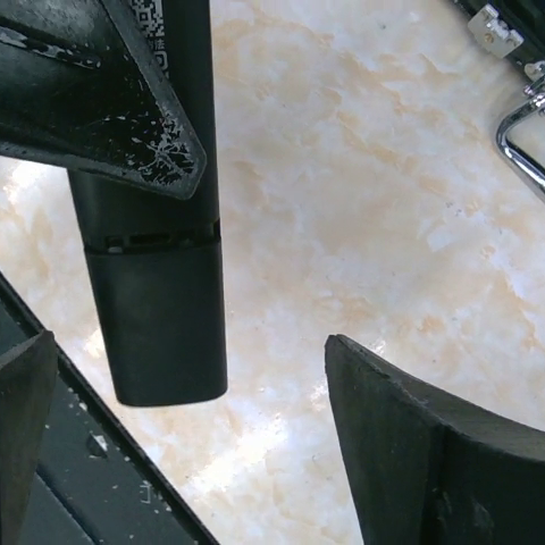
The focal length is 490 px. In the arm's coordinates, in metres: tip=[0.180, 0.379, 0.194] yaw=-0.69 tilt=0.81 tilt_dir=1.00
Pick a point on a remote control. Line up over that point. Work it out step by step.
Remote control: pixel (159, 307)
Where the gripper would land: (192, 340)
Gap right in the picture ≈ -0.009 m
Gap up in the picture ≈ 0.011 m
Picture right, in the arm's axes = (cos(yaw), sin(yaw)) = (cos(-0.69), sin(-0.69)) = (0.771, -0.637)
Picture up, in the arm's axes = (-sin(yaw), cos(yaw)) = (0.637, 0.771)
Move = gap right × picture right + gap up × picture up = -0.009 × (0.771, -0.637) + 0.011 × (0.637, 0.771) = (0.000, 0.014) m
Target = tip + move = (0.180, 0.379) + (0.000, 0.014) = (0.180, 0.393) m
Length of the move = √(0.000² + 0.014²) = 0.014 m
Already lined up (within 0.02 m)? 0.014 < 0.02, so yes
